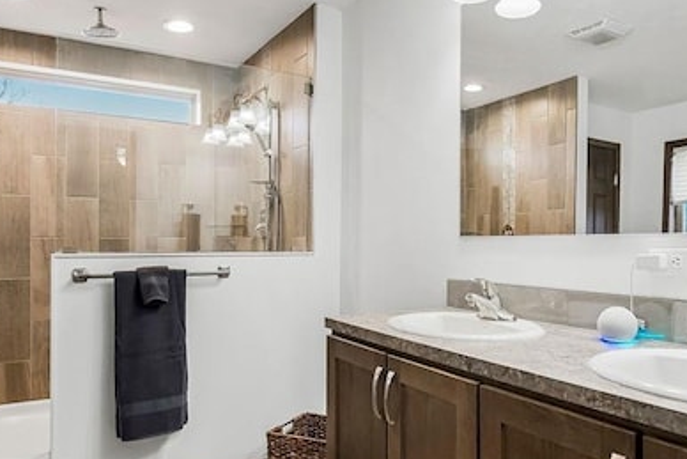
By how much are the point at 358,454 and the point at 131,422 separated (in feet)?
3.62

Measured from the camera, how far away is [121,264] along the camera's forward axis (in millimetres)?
2381

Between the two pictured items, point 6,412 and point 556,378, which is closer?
point 556,378

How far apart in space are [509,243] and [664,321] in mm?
607

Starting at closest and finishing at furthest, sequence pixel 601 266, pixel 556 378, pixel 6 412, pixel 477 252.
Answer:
pixel 556 378 < pixel 601 266 < pixel 477 252 < pixel 6 412

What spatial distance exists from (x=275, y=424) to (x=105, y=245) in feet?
3.81

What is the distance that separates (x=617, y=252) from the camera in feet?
5.14

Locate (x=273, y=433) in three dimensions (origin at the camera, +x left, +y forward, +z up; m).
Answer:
(0.31, 2.47, -0.91)

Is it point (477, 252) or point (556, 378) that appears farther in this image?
point (477, 252)

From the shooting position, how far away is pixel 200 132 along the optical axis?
263 cm

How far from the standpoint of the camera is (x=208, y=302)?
2556mm

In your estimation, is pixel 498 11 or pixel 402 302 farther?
pixel 402 302

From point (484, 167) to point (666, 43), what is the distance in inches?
28.1

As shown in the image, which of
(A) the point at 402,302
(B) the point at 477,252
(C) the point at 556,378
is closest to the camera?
(C) the point at 556,378

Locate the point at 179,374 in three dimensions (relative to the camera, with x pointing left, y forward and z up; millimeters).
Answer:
(690, 2361, -616)

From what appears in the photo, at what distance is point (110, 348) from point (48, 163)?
0.96m

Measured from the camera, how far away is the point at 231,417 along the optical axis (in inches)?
102

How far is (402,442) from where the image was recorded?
4.66 ft

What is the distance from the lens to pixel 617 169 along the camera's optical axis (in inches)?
62.3

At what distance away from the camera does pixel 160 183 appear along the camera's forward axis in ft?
8.30

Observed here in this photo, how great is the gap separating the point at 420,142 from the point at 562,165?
2.33 ft

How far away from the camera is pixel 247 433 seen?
2.62m

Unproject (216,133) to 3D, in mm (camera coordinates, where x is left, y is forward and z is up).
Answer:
(603, 2670, 459)
